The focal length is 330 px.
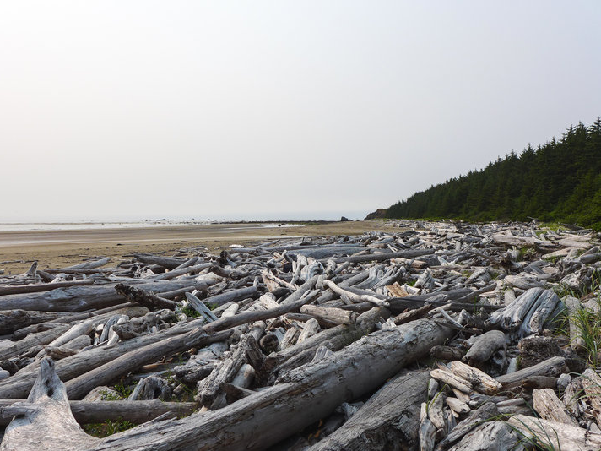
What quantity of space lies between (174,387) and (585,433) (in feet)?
13.4

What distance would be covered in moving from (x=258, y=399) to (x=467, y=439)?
5.53 ft

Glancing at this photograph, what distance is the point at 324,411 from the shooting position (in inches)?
127

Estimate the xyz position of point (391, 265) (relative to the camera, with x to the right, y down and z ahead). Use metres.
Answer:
(2.83, 1.27, 10.59)

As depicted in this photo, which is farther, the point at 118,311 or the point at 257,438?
the point at 118,311

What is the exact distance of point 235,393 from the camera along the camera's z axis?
3116 millimetres

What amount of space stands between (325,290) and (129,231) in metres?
41.1

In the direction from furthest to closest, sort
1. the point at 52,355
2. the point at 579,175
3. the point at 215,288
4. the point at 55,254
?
the point at 579,175
the point at 55,254
the point at 215,288
the point at 52,355

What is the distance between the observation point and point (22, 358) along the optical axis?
4776 mm

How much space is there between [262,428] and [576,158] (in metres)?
51.9

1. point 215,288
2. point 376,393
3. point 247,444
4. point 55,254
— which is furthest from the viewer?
point 55,254

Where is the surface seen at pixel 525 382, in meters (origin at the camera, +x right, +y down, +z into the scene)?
(2.19, 1.53, 3.35)

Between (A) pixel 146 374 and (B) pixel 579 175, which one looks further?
(B) pixel 579 175

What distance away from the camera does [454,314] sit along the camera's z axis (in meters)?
5.57

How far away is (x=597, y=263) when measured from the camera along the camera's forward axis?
8.68 metres

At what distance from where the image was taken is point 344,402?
11.0 ft

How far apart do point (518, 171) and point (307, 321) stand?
62.2 m

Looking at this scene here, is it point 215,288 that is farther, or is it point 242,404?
point 215,288

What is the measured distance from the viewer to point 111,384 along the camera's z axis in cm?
415

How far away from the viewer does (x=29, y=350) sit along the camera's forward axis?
4992 millimetres

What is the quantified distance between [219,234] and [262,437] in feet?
112

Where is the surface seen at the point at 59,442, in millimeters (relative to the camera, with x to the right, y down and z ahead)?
(-1951, 1759, 2617)

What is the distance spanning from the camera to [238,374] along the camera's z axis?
376 centimetres
